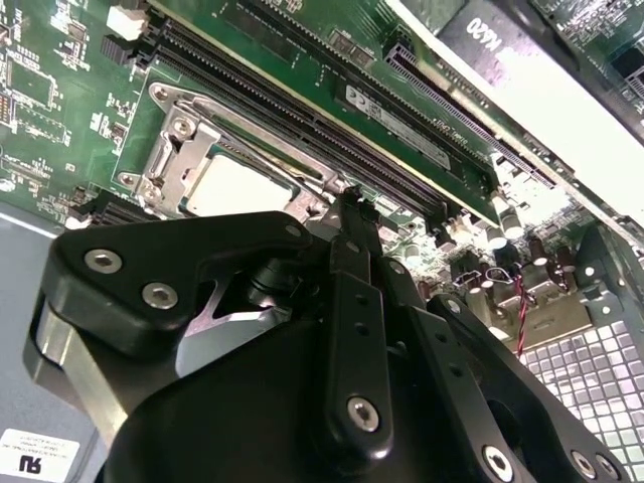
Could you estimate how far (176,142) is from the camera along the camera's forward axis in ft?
0.552

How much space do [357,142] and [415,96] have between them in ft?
0.089

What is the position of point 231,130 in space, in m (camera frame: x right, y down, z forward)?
(-0.037, -0.045, 0.164)

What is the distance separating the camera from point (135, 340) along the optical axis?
0.220 ft

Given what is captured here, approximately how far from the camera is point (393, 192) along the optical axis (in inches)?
6.89

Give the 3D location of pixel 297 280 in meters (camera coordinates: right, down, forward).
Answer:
(-0.006, 0.011, 0.110)

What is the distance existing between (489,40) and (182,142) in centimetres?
13.4

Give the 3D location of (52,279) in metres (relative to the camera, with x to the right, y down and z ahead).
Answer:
(-0.046, 0.007, 0.068)

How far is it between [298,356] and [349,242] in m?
0.052

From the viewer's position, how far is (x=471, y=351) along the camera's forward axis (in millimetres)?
105

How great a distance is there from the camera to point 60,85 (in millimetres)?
156

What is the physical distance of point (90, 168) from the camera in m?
0.189

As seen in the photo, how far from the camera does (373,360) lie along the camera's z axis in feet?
0.246

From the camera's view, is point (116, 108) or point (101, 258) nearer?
point (101, 258)

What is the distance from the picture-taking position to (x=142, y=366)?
0.227 feet

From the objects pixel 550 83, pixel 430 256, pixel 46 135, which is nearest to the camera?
pixel 550 83

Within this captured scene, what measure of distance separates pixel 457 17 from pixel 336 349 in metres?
0.059

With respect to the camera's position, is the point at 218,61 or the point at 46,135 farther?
the point at 46,135

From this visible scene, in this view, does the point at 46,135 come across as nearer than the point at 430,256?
Yes

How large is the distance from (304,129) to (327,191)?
33 millimetres

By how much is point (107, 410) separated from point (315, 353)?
0.037 m

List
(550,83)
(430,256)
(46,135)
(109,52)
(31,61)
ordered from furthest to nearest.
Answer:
(430,256) → (46,135) → (31,61) → (109,52) → (550,83)

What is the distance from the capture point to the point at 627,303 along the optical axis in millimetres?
175
